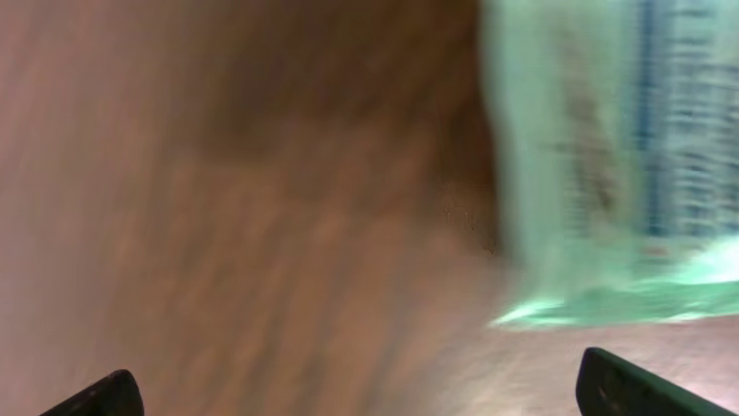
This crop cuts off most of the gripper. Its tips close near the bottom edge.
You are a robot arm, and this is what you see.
The off-center distance of the package from the gripper centerline is 7.4 cm right.
To be level with the package, the gripper must still advance 4.7 cm.
